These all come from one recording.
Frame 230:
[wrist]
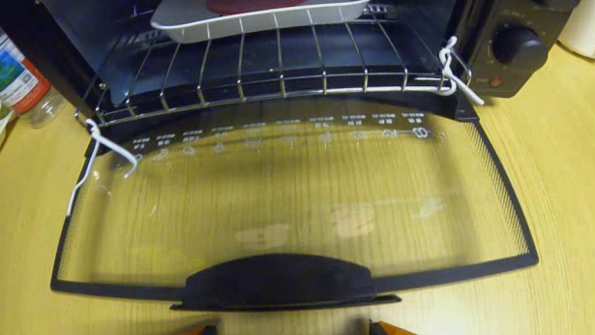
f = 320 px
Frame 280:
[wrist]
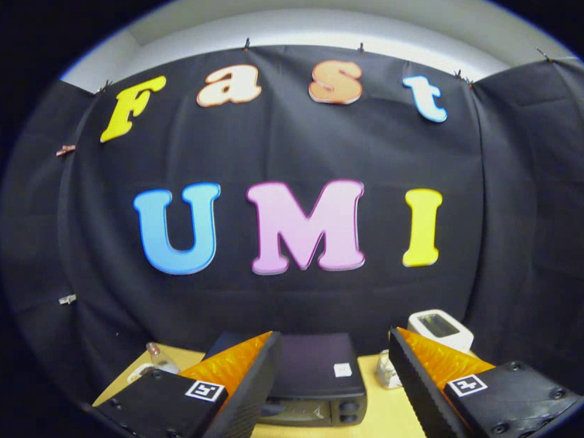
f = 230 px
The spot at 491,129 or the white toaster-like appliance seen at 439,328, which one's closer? The white toaster-like appliance seen at 439,328
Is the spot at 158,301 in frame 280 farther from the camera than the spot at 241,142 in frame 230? Yes
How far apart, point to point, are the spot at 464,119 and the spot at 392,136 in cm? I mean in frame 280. 42.5 centimeters
